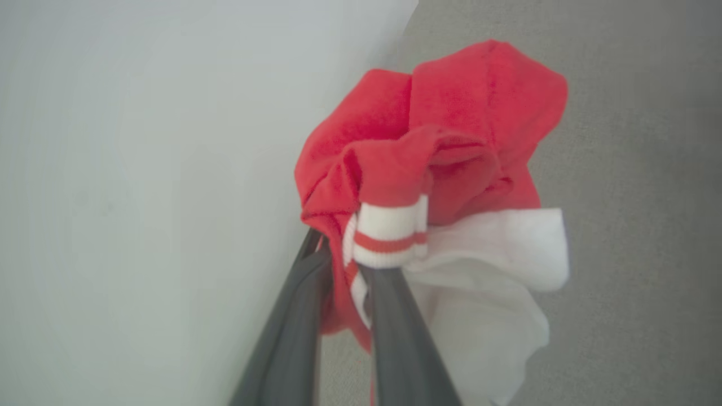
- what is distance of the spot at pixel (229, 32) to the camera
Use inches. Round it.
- 14 in
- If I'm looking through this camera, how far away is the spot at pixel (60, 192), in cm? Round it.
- 29 cm
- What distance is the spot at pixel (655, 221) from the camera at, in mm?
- 282 mm
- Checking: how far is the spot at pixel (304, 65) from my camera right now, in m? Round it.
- 0.47 m
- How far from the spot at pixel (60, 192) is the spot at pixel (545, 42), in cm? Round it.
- 67 cm
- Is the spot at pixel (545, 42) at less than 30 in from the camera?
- yes
